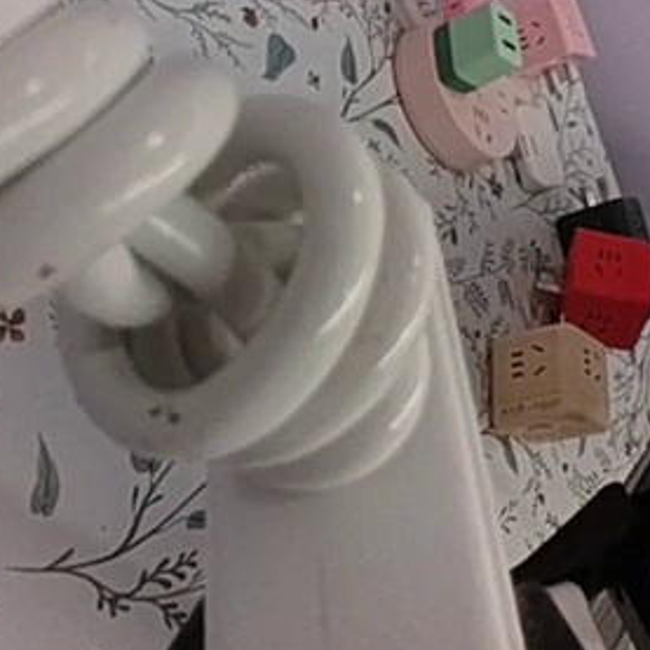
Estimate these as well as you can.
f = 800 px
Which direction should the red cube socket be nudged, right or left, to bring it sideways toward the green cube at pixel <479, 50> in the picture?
left
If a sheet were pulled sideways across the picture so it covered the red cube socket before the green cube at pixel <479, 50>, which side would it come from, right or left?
right
